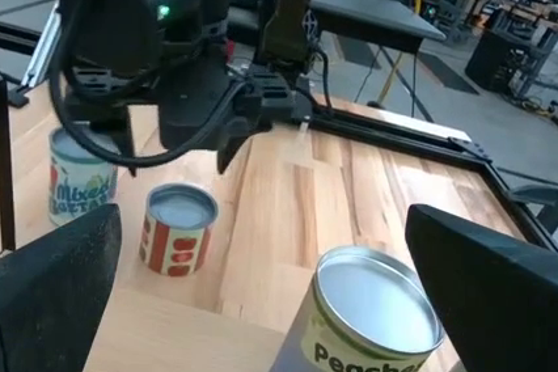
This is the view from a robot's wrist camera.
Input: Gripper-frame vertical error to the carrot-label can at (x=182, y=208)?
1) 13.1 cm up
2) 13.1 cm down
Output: 2
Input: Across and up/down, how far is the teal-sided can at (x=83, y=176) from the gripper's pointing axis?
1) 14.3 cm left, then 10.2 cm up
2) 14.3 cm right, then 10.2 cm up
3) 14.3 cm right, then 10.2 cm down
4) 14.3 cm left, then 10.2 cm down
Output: 4
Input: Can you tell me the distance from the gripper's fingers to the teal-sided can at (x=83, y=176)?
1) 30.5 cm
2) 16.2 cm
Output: 1
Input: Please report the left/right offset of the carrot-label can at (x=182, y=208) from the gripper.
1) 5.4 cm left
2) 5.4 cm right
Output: 1
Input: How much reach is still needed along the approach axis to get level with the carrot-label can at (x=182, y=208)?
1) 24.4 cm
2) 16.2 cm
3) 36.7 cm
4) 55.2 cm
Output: 1
